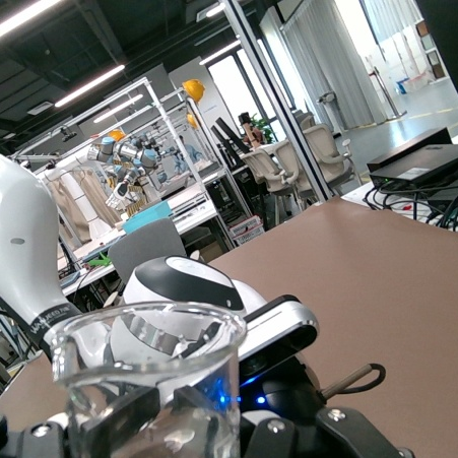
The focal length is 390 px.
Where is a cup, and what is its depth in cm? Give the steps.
Location: (147, 371)
Edges: (69, 395), (238, 395)
Span in the image = 238 - 69 = 169 px
True span: about 4.6 cm
Distance from the camera = focal length * true span / span in the image = 390 * 4.6 / 169 = 10.6 cm
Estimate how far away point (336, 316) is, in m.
0.65
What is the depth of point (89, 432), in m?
0.10
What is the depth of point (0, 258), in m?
0.42
